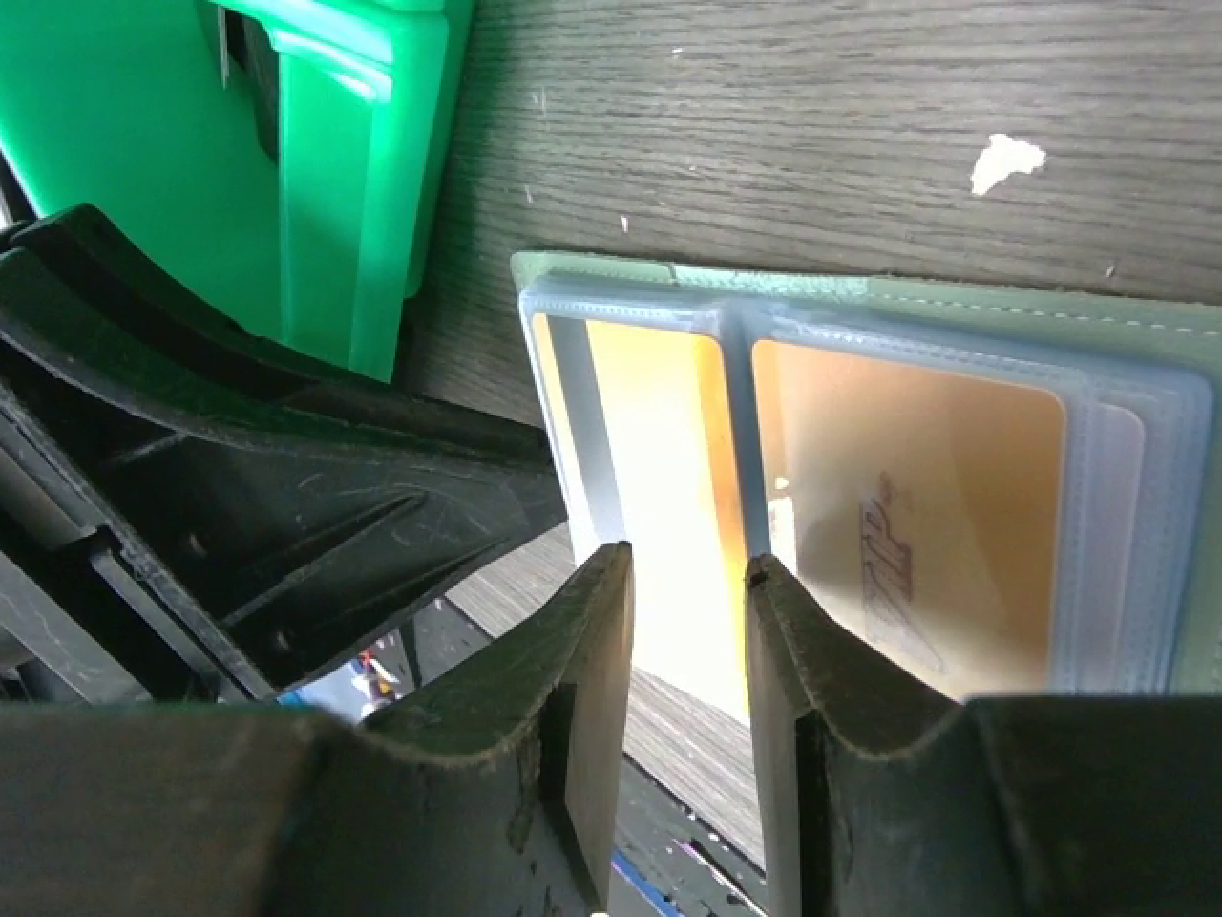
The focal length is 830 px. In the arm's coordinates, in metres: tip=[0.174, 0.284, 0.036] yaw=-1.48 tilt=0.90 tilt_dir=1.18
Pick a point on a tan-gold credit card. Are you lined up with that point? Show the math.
Tan-gold credit card: pixel (911, 449)
Where the gripper would land if it went straight down: (745, 537)
Error right in the picture ~ 0.033 m
Error up in the picture ~ 0.031 m
Picture right, in the arm's axes = (cos(yaw), sin(yaw)) = (cos(-1.48), sin(-1.48)) = (0.091, -0.996)
Picture up, in the arm's axes = (-sin(yaw), cos(yaw)) = (0.996, 0.091)
Move = error right * picture right + error up * picture up = 0.033 * (0.091, -0.996) + 0.031 * (0.996, 0.091) = (0.034, -0.030) m
Goal = tip + move = (0.174, 0.284) + (0.034, -0.030) = (0.208, 0.254) m
Distance to move = sqrt(0.034**2 + (-0.030)**2) = 0.045 m
Lined up (within 0.02 m)? 0.045 >= 0.02, so no
